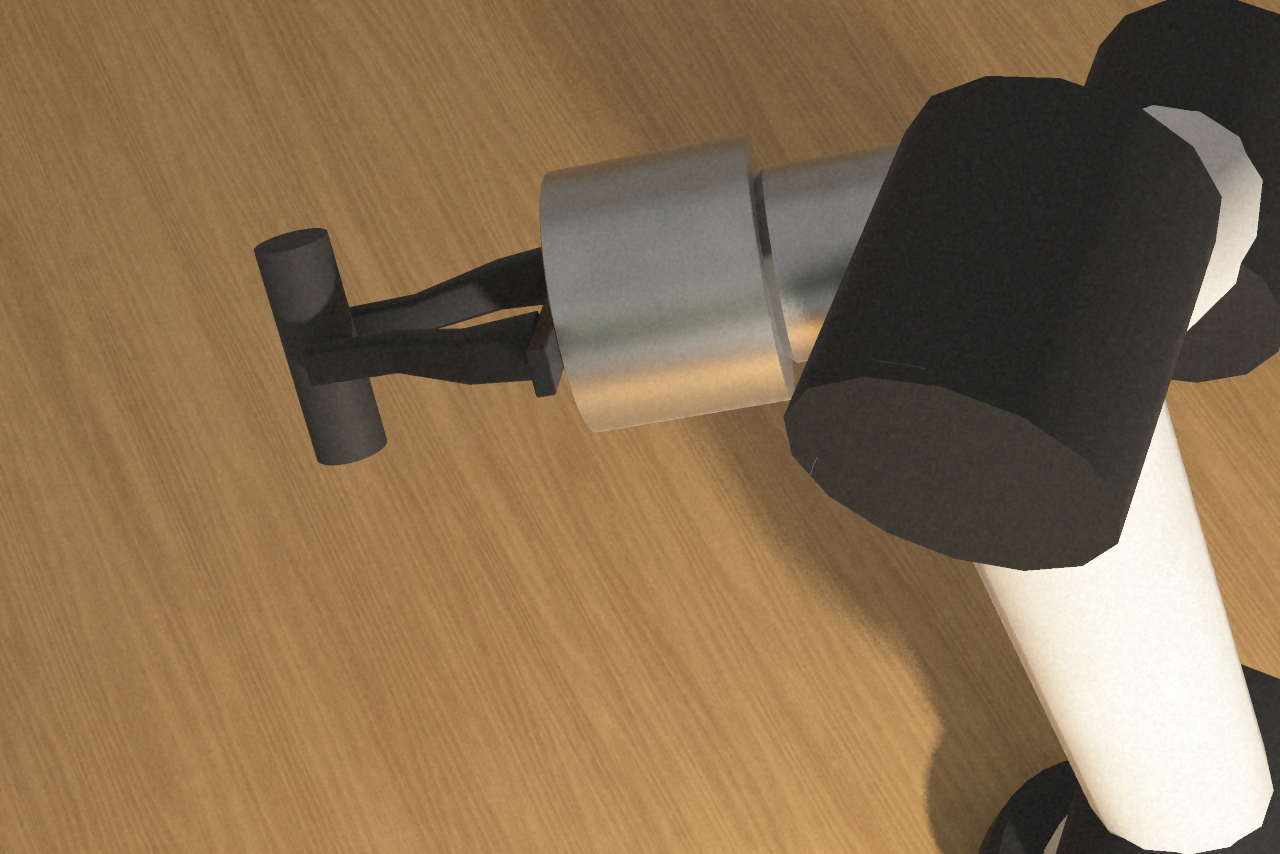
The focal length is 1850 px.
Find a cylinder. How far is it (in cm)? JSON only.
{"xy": [316, 320], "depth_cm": 57.6}
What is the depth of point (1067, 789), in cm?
74.4
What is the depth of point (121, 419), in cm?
84.9
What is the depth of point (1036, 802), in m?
0.741
